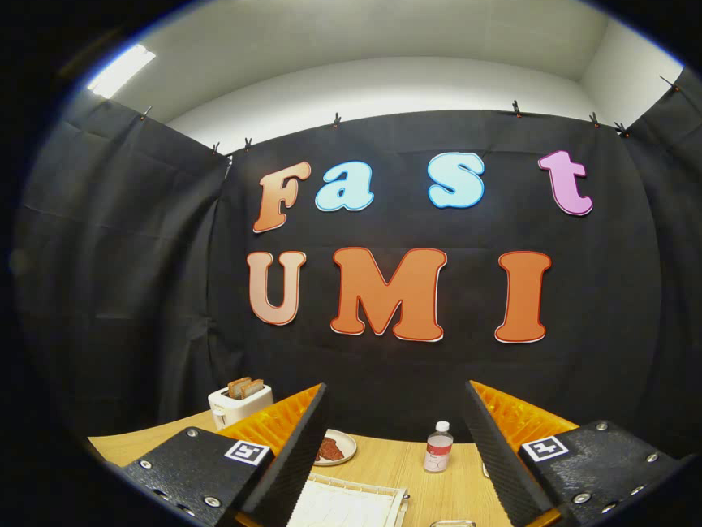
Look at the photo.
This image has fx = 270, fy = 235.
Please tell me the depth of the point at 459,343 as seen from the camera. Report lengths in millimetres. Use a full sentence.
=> The distance from the camera to the point at 459,343 is 637 mm.
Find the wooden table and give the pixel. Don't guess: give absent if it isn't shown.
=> 387,462
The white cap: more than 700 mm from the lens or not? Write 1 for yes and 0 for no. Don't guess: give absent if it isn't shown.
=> 0
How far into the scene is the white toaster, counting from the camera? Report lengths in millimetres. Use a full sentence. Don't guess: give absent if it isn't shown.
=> The picture puts the white toaster at a depth of 549 mm.
